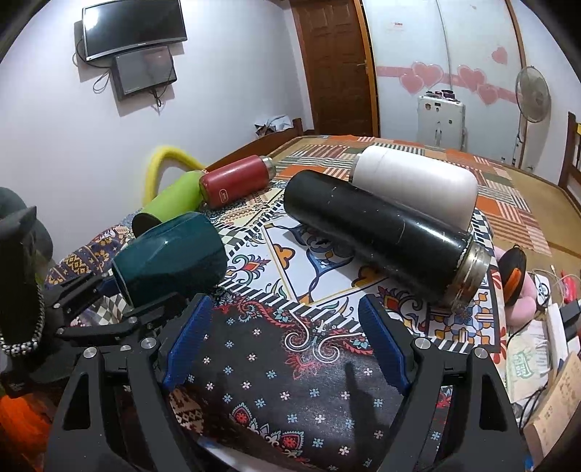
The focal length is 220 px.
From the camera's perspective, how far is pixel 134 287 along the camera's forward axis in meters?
0.129

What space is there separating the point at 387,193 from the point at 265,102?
84.58 inches

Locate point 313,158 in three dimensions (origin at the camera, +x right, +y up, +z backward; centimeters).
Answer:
(13.7, 37.6, -97.5)

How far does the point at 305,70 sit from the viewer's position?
2152 mm

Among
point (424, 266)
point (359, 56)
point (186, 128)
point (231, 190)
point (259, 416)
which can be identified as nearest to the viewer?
point (259, 416)

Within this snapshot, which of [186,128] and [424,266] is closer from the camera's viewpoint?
[424,266]

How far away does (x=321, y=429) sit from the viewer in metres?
0.096

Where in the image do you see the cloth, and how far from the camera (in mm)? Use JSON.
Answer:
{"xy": [290, 381], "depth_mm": 126}

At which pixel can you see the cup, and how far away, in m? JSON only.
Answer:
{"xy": [170, 254], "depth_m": 0.149}

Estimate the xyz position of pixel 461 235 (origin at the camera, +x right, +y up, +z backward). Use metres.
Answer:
(0.123, 0.004, -0.120)

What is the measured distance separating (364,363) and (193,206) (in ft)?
1.034

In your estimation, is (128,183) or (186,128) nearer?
(128,183)

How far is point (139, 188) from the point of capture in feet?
3.585

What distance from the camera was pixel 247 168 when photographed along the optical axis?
0.338 m

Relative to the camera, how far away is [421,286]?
5.41 inches

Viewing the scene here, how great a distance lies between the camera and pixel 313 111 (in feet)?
8.167

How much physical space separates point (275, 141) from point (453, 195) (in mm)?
1144

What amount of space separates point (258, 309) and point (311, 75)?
288.0cm

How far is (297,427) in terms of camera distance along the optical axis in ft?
0.326
